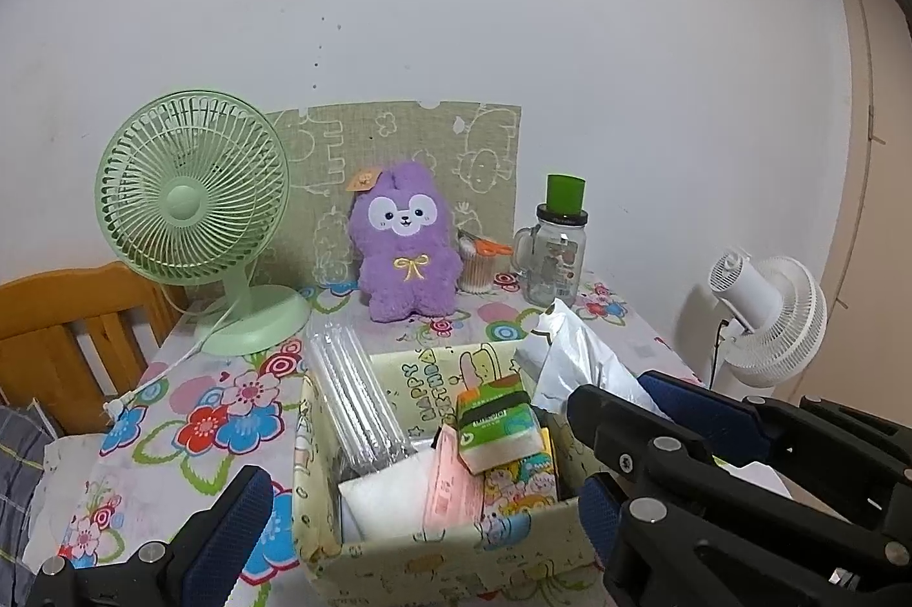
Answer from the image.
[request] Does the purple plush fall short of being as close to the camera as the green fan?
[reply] Yes.
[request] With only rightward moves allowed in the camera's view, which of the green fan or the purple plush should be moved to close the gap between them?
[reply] The green fan.
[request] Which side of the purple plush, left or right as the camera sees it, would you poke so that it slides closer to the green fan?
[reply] Right.
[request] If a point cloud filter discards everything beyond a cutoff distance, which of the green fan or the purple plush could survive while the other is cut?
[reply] The green fan.
